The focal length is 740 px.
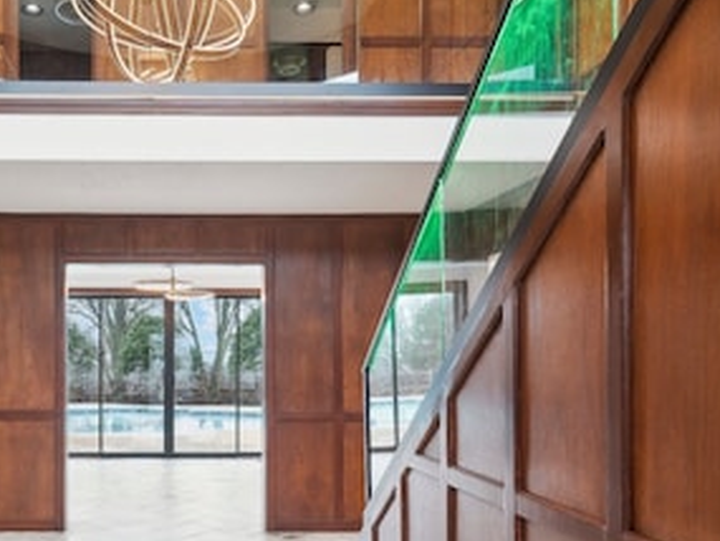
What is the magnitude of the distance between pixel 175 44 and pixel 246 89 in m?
0.58

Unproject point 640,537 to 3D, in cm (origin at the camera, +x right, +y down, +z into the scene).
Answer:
(62, 62, 183)

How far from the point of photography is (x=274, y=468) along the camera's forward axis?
6008mm

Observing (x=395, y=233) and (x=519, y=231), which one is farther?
(x=395, y=233)

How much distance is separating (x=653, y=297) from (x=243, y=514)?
17.8 feet

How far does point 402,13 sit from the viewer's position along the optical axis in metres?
5.33

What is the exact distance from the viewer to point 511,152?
106 inches

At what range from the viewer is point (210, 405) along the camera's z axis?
1073 centimetres

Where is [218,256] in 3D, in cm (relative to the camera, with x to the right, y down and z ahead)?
(-118, -12, 616)

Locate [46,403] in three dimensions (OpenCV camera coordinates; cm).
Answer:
(-252, 106, 560)

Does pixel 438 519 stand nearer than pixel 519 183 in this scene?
No

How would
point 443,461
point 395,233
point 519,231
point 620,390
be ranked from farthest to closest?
point 395,233
point 443,461
point 519,231
point 620,390

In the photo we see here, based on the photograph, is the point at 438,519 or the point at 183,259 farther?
the point at 183,259

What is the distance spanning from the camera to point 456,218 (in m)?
3.17

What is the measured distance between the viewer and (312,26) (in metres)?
5.19

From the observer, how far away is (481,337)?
2.80 m

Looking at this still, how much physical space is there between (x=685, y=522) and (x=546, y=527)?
2.02 ft

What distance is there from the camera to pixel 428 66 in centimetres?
528

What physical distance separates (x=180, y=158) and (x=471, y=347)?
96.8 inches

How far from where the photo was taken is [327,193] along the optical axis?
561 centimetres

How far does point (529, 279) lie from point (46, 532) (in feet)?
15.3

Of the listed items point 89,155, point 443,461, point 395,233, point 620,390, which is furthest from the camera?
point 395,233

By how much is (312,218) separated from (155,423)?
545cm
